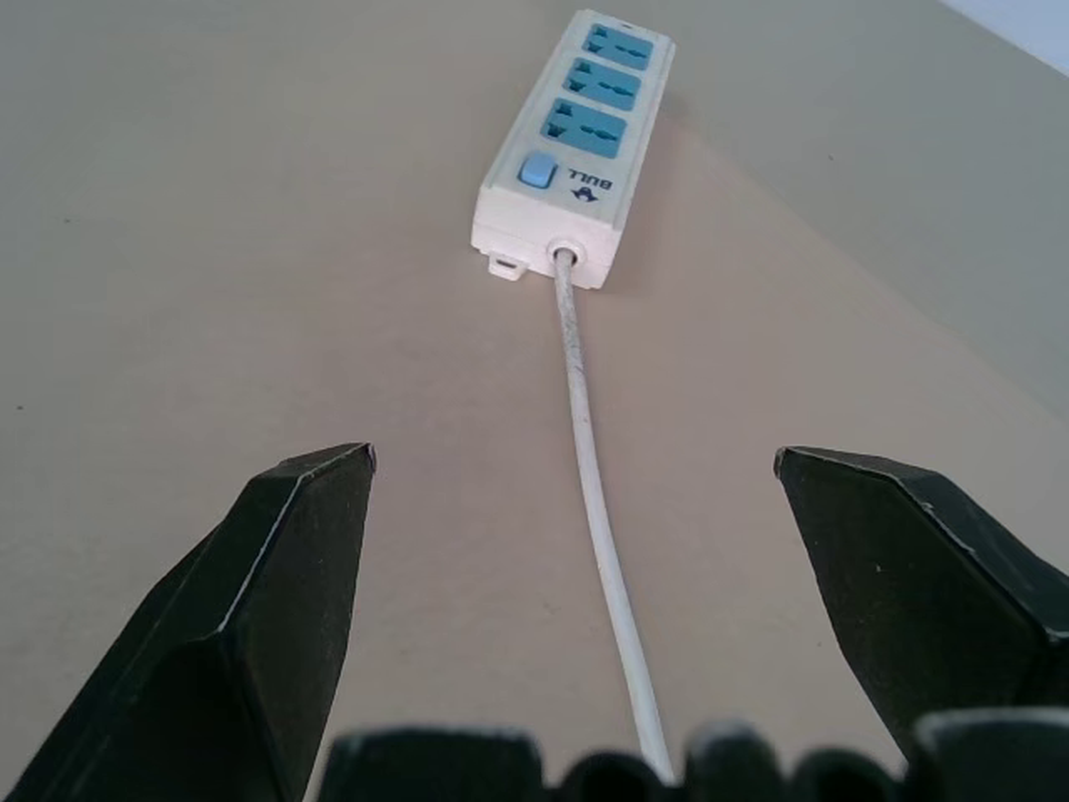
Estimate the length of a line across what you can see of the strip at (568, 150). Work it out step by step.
Actual span ≈ 5.6 cm
Opposite edges: (509, 133), (639, 172)
Apparent span = √((639 − 509)² + (172 − 133)²) = 136 px
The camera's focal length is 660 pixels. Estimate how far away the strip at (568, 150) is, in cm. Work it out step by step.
Depth = focal length × actual span ÷ apparent span = 660 × 5.6 ÷ 136 = 27.2 cm
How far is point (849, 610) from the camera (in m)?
0.084
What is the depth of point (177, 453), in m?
0.219
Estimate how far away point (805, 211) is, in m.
0.360
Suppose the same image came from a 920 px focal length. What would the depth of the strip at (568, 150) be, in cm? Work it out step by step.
Depth = focal length × actual span ÷ apparent span = 920 × 5.6 ÷ 136 = 37.9 cm
